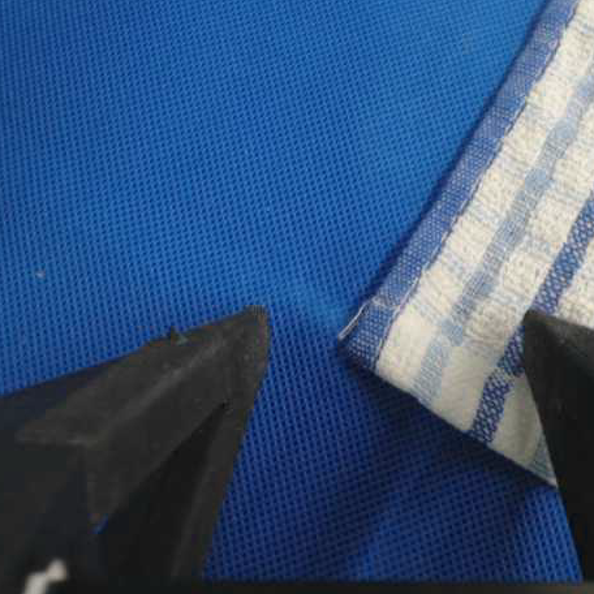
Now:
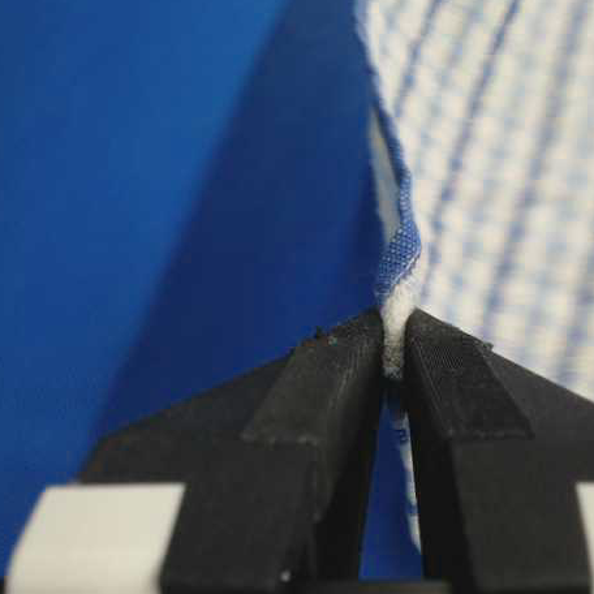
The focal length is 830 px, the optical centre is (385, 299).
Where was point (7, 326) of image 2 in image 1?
[207, 123]
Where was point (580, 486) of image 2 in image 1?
on the gripper
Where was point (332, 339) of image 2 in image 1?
on the gripper
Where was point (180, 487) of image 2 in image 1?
on the gripper
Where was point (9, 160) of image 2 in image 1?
out of view
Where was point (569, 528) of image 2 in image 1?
on the gripper
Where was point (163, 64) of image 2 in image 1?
out of view
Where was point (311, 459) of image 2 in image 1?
on the gripper
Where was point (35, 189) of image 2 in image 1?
out of view
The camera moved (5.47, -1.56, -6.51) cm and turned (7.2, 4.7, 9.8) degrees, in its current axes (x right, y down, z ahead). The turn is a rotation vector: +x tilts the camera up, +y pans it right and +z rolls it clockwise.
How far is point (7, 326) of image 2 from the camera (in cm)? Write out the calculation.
Same point in image 1: (207, 123)
Lens distortion: small
Without the rotation = (207, 123) rotated by (-7.2, -4.7, -9.8) degrees = (119, 265)
Disparity in x = 119 - 7 = 112 px
Pixels from centre = 119 - 385 = -266 px
Depth = (focal length * move right - pixels from centre * move ahead) / disparity = (830 * 5.47 - (-266) * (-6.51)) / 112 = (4540.1 - 1731.66) / 112 = 2808.44 / 112 = 25.1 cm
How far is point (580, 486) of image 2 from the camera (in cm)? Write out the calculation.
Same point in image 1: it moves with the camera, so can't triangulate
Estimated depth ~ 8.1 cm
